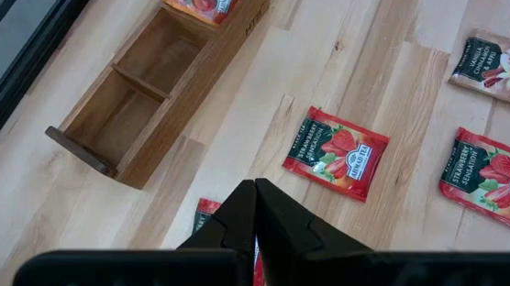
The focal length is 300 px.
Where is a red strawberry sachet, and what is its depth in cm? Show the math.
Position in the image: (335, 153)
Opposite edges: (296, 136), (374, 170)
Apparent size = √((374 - 296)² + (170 - 136)²) = 85 px
Real size ≈ 7.3 cm
Depth = focal length · real size / apparent size = 300 · 7.3 / 85 = 25.8 cm
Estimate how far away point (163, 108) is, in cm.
25.5
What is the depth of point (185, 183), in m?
0.280
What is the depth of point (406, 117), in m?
0.271
